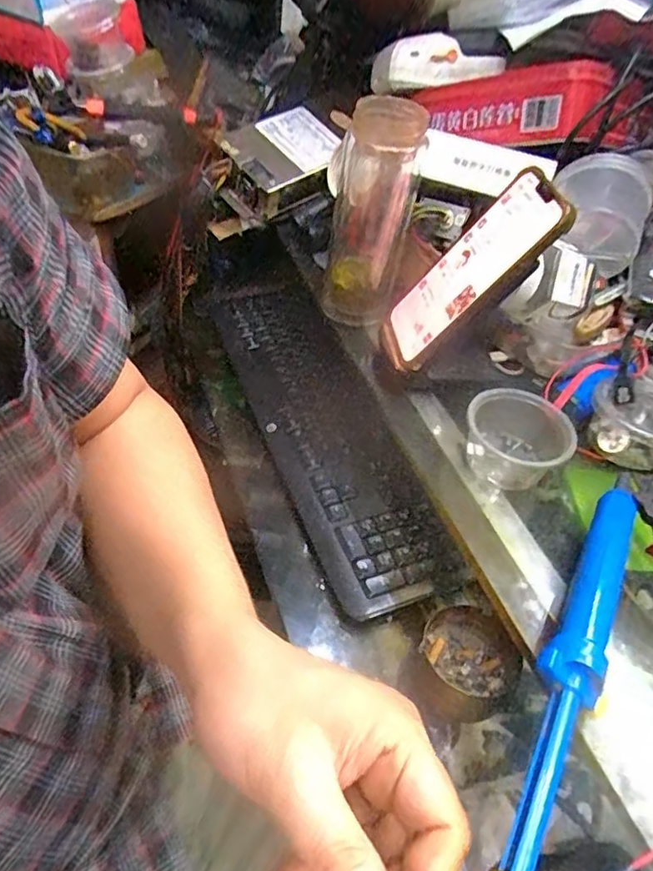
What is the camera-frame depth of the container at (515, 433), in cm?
44.2
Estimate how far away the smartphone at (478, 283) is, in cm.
45.3
